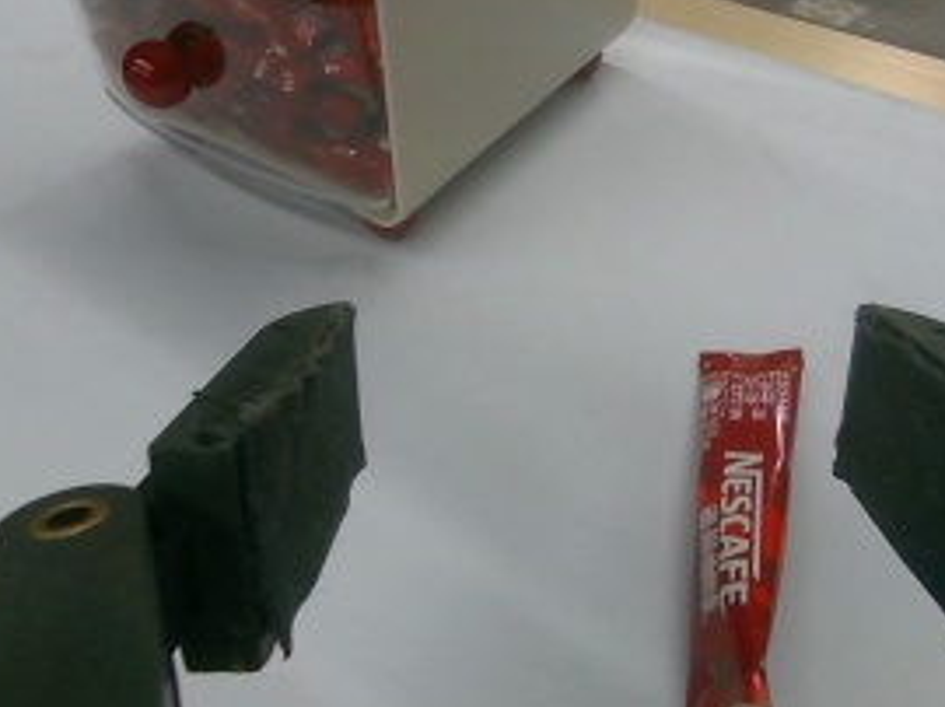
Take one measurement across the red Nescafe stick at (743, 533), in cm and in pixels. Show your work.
Physical size ≈ 1.7 cm
Endpoints: (697, 531), (781, 535)
Size in the image = sqrt((781 - 697)^2 + (535 - 531)^2) = 84 px
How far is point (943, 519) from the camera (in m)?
0.08
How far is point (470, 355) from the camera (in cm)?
20.7
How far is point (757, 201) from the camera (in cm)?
26.2
